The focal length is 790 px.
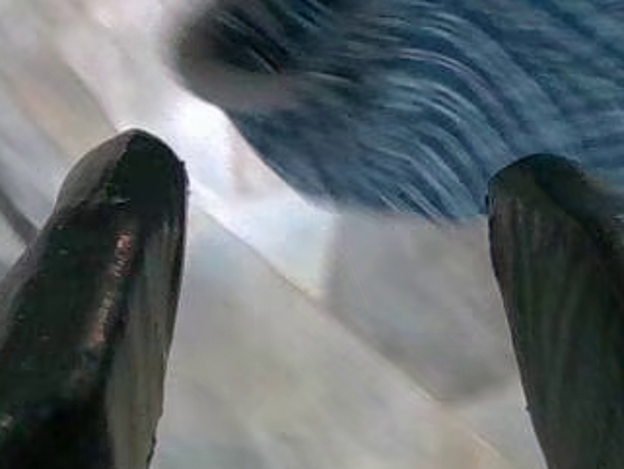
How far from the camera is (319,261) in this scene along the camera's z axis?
92.6cm

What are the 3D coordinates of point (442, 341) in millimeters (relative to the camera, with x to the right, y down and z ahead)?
(153, 123, 953)

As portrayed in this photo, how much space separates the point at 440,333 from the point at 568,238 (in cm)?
89.2

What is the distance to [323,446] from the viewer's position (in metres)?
0.875

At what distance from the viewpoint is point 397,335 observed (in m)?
0.936

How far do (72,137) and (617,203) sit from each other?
83.8 centimetres

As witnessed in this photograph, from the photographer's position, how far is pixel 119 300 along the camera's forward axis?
0.066 meters

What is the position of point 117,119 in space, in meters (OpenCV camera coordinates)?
(-0.220, -0.130, 0.880)

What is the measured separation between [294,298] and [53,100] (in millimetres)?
350

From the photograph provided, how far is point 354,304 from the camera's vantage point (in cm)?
92.7

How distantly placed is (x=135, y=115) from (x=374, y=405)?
1.386 feet

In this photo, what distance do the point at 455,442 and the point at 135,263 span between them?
907 millimetres

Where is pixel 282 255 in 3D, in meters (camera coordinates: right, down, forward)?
(-0.033, 0.023, 0.913)

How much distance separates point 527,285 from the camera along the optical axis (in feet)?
0.298

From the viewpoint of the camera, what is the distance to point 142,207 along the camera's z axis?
7.7 cm

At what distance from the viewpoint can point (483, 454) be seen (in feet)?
3.069

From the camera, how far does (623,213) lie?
0.078 metres
